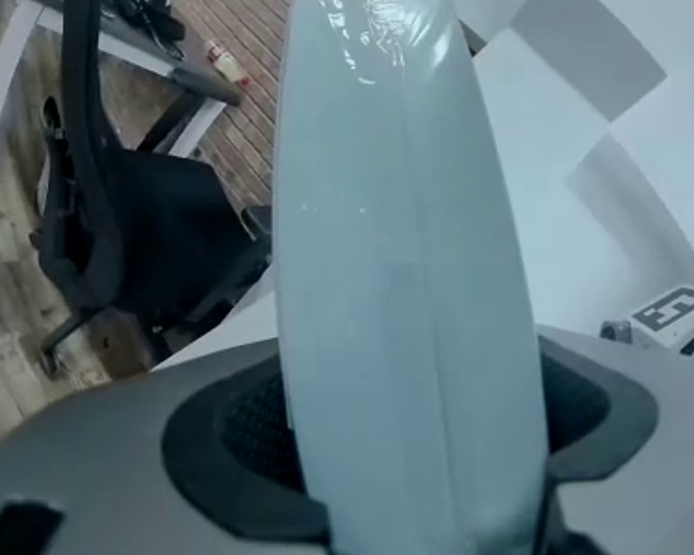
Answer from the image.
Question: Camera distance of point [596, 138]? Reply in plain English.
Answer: Its depth is about 49.4 cm.

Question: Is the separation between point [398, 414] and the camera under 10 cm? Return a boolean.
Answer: true

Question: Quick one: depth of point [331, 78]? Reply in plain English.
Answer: Roughly 8.2 cm.

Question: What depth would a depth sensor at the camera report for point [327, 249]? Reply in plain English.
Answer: About 8.3 cm from the camera.

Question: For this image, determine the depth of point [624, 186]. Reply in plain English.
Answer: About 61.5 cm from the camera.

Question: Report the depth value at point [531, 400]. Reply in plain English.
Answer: Somewhere near 7.2 cm.

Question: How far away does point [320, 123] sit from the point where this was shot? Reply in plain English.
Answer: Close to 8.3 cm.

